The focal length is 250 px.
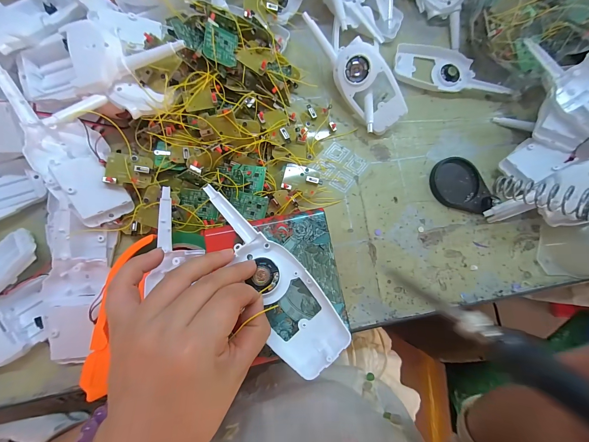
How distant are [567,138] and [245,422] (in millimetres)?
484

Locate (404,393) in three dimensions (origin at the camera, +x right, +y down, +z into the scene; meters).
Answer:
(0.176, 0.275, 0.404)

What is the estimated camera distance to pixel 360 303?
0.31 m

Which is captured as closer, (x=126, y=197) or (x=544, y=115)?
(x=126, y=197)

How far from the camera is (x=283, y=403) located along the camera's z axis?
0.25 meters

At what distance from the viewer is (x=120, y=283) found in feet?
0.51

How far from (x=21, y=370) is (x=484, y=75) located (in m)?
0.68

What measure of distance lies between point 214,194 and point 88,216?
14.3 cm

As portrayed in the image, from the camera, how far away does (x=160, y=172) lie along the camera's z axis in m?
0.28

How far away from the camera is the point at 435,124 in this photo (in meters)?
0.36

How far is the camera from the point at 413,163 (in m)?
0.34

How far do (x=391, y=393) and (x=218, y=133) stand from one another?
0.38 metres

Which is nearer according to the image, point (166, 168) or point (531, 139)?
point (166, 168)

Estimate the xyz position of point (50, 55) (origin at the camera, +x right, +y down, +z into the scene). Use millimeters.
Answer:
(-249, -169, 258)

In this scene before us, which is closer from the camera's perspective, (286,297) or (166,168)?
(286,297)

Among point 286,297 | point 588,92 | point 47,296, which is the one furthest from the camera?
point 588,92

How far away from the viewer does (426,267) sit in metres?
0.33

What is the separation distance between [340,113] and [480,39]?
0.21 m

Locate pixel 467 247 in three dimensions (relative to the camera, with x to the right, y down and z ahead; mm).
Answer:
(228, 35, 335)

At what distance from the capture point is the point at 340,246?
32.0 cm

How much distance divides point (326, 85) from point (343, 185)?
141 millimetres

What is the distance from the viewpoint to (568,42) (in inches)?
13.03

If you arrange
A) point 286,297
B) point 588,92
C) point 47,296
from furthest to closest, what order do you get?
point 588,92 → point 47,296 → point 286,297
